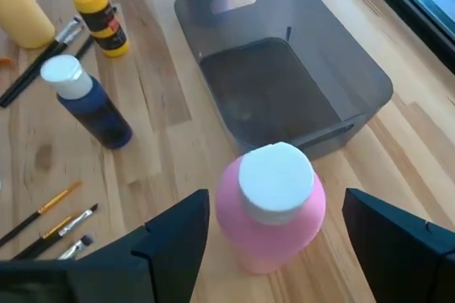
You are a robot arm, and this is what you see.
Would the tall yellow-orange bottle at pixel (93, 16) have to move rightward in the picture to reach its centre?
Yes.

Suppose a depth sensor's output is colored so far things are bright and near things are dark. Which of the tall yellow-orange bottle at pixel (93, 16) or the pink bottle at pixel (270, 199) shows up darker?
The pink bottle.

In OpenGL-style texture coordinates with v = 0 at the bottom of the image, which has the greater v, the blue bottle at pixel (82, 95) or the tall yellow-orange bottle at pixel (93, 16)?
The tall yellow-orange bottle.

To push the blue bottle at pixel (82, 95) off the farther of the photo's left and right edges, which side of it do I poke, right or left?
Left.

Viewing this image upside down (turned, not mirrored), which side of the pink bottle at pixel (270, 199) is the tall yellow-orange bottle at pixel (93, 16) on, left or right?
Right.

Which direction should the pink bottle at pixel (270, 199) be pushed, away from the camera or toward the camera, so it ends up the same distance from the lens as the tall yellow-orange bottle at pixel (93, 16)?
Away from the camera.

